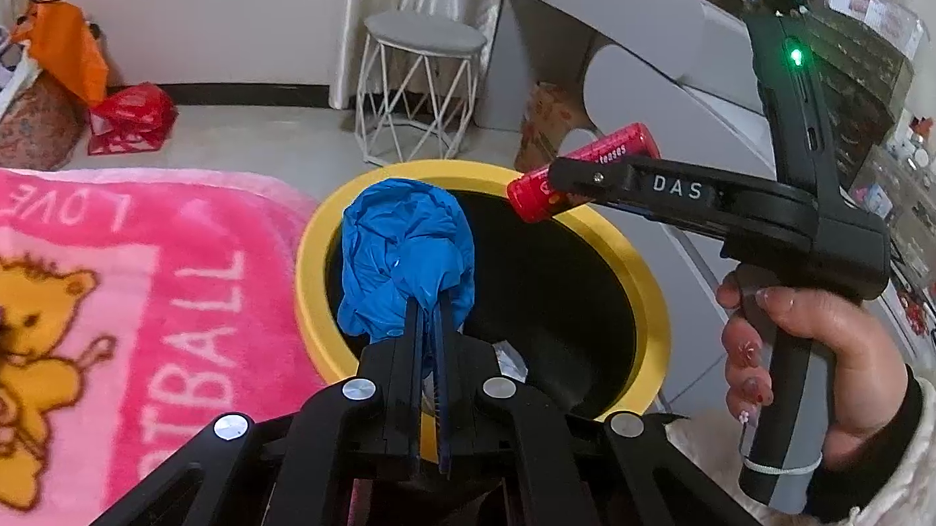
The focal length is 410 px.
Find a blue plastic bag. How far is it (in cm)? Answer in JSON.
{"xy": [405, 232], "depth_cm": 14.1}
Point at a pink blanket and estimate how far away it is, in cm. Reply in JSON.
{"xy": [144, 292], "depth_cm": 22.9}
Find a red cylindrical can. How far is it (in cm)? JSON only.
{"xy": [529, 194], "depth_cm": 23.5}
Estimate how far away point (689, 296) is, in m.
0.489
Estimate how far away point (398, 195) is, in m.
0.148
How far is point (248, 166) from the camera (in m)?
1.178
